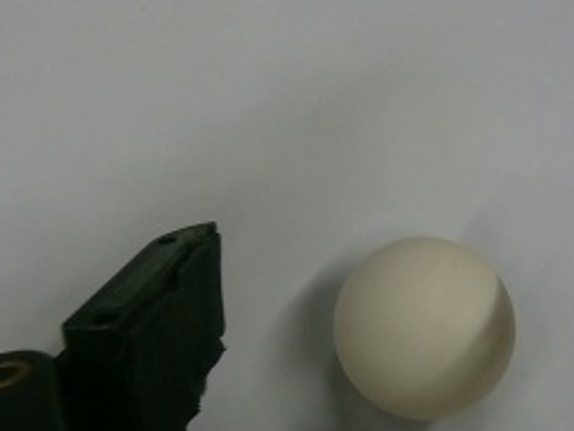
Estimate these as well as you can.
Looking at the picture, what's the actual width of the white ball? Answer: roughly 3.8 centimeters
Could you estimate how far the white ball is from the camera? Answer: About 9.9 centimeters.
